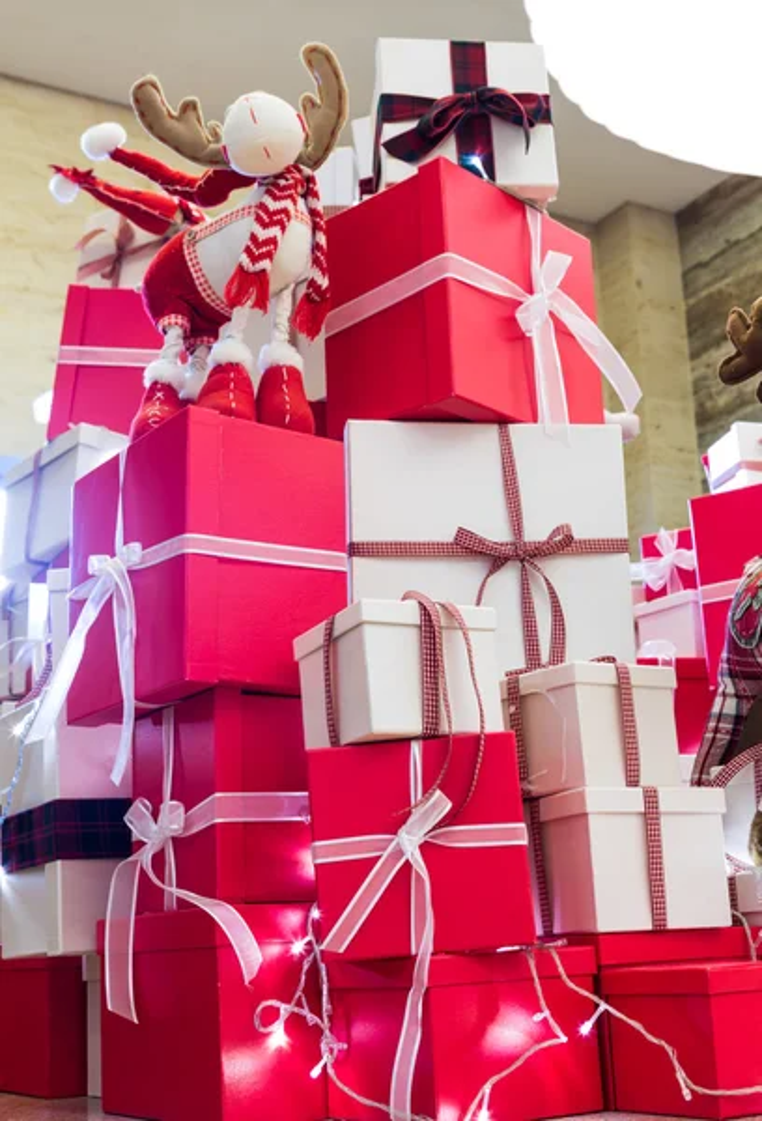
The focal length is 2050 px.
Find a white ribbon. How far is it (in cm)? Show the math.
Pixel: (527, 320)
Edges: (393, 279), (639, 387)
Span in the image = √((639 − 393)² + (387 − 279)²) = 269 px
Real span ≈ 37.7 cm
Depth = focal length × real span ÷ span in the image = 2050 × 37.7 ÷ 269 = 287.3 cm
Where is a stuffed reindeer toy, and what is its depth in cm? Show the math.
Pixel: (230, 241)
Edges: (226, 413), (238, 99)
Span in the image = √((238 − 226)² + (413 − 99)²) = 314 px
Real span ≈ 42.9 cm
Depth = focal length × real span ÷ span in the image = 2050 × 42.9 ÷ 314 = 280.1 cm
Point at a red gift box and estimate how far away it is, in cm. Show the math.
Pixel: (200, 587)
Edges: (103, 722), (290, 434)
Span in the image = √((290 − 103)² + (722 − 434)²) = 343 px
Real span ≈ 43.1 cm
Depth = focal length × real span ÷ span in the image = 2050 × 43.1 ÷ 343 = 257.6 cm
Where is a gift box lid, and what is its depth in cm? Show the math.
Pixel: (460, 968)
Edges: (329, 976), (594, 961)
Span in the image = √((594 − 329)² + (976 − 961)²) = 265 px
Real span ≈ 29.7 cm
Depth = focal length × real span ÷ span in the image = 2050 × 29.7 ÷ 265 = 229.8 cm
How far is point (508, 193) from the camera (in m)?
2.920
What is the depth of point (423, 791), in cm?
228.9
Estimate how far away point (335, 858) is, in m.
2.298
